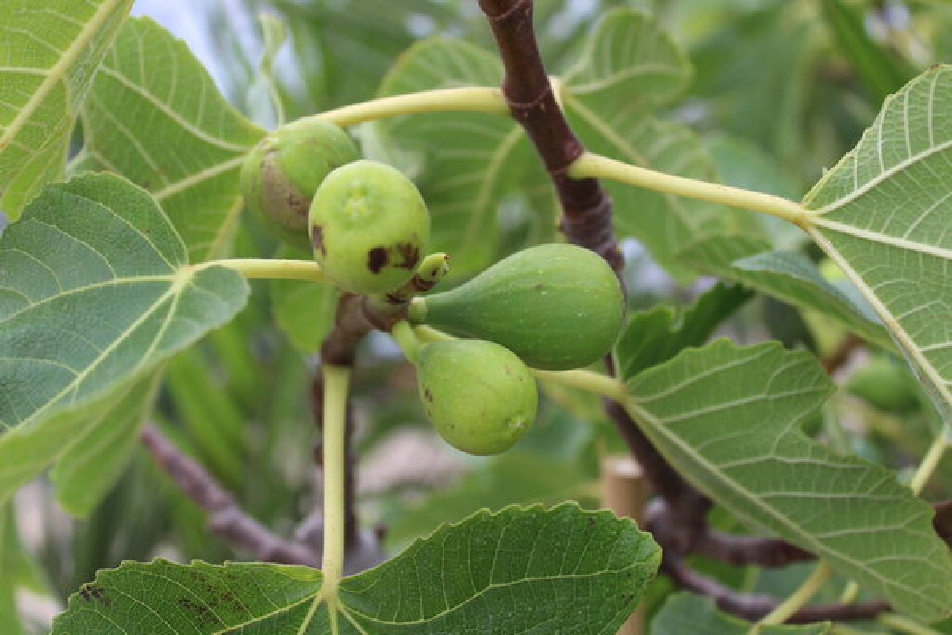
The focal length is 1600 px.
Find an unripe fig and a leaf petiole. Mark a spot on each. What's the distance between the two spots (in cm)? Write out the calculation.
Unripe fig: at (535, 307), depth ≈ 44.7 cm
Leaf petiole: at (333, 480), depth ≈ 47.1 cm
Gap across the image ≈ 7.7 cm
Depth gap = 47.1 − 44.7 = 2.4 cm
Distance = √(gap across the image² + depth gap²) = √(7.7² + 2.4²) = 8.1 cm
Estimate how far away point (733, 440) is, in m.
0.515
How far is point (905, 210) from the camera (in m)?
0.461
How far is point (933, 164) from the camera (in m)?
0.457
